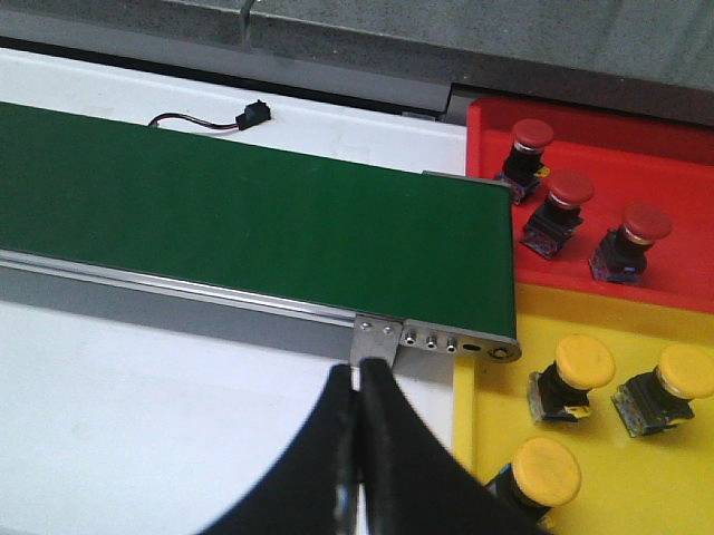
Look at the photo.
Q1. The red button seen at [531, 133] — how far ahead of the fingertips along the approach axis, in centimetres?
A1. 40.7 cm

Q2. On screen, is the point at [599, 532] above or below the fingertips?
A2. below

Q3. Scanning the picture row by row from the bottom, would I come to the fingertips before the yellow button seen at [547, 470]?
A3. no

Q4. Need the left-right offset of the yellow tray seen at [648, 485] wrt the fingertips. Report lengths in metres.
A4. right 0.199 m

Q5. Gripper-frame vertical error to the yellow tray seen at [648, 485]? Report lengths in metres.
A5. down 0.212 m

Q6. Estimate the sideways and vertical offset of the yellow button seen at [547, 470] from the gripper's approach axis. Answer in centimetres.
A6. right 10.3 cm / down 14.9 cm

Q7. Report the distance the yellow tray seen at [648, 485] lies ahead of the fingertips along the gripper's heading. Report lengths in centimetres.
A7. 20.5 cm

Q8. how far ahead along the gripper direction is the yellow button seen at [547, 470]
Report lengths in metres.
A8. 0.149 m

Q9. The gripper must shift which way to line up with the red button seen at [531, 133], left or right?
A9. right

